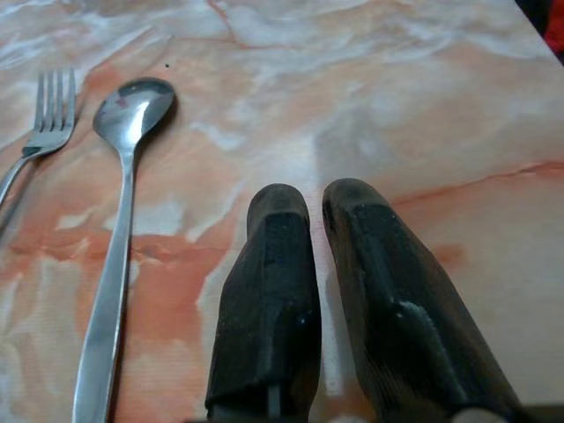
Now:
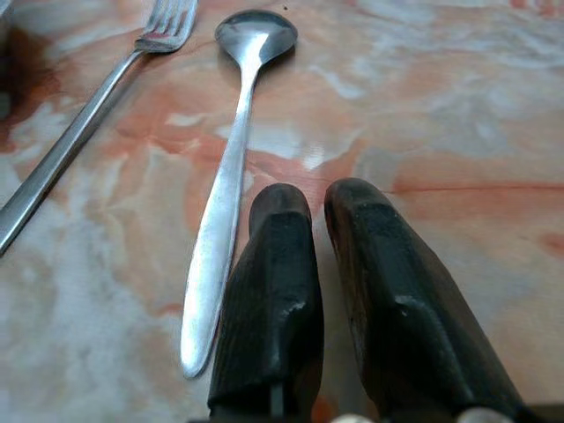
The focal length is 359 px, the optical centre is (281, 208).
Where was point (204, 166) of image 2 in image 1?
[92, 266]
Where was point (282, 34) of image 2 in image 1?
[159, 99]
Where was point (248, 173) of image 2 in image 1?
[133, 262]
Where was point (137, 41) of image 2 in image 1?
[24, 148]
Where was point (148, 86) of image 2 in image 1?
[39, 192]
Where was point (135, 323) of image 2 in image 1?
out of view
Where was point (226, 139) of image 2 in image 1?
[111, 231]
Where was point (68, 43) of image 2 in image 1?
out of view
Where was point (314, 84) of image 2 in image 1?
[196, 143]
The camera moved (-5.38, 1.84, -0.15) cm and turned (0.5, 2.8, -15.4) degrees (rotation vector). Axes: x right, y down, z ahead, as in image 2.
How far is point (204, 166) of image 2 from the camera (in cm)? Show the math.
Match in image 1: (92, 266)
Lens distortion: small
Corrected for the turn = (92, 266) rotated by (-0.5, -2.8, 15.4) degrees = (60, 215)
Parallax in x = 60 - 204 = -144 px
Pixels from centre = 60 - 281 = -221 px
Depth = (focal length * move right - pixels from centre * move ahead) / parallax = (359 * (-5.38) - (-221) * (-0.15)) / (-144) = (-1931.42 - 33.15) / (-144) = -1964.57 / (-144) = 13.6 cm
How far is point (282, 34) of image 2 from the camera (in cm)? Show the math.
Match in image 1: (159, 99)
Lens distortion: small
Corrected for the turn = (159, 99) rotated by (-0.5, -2.8, 15.4) degrees = (173, 70)
Parallax in x = 173 - 282 = -109 px
Pixels from centre = 173 - 281 = -108 px
Depth = (focal length * move right - pixels from centre * move ahead) / parallax = (359 * (-5.38) - (-108) * (-0.15)) / (-109) = (-1931.42 - 16.2) / (-109) = -1947.62 / (-109) = 17.9 cm
